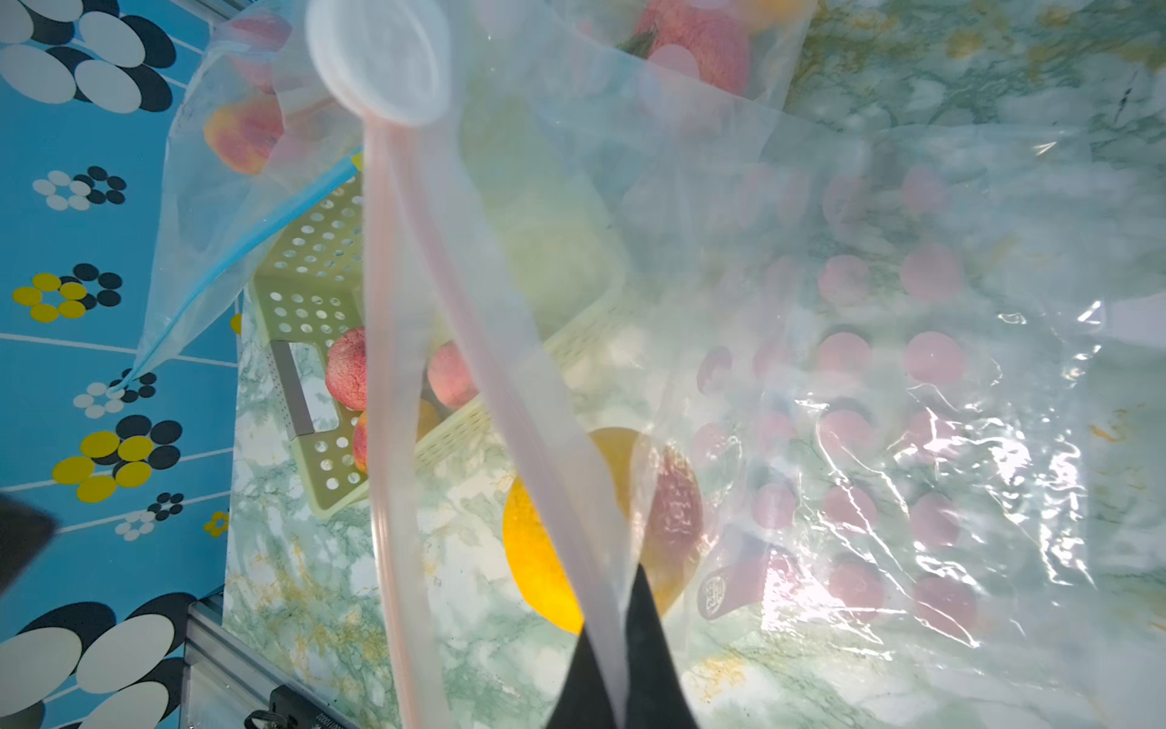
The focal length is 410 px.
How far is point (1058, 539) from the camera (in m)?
0.196
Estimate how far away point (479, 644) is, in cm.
33.2
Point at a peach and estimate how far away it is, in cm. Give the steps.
Pixel: (346, 378)
Endpoints: (345, 333), (345, 406)
Size in the image = 406 − 333 = 73 px
Physical size ≈ 5.7 cm
Distance = focal length × physical size ÷ size in the image = 410 × 5.7 ÷ 73 = 32.0 cm
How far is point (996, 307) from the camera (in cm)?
20.8
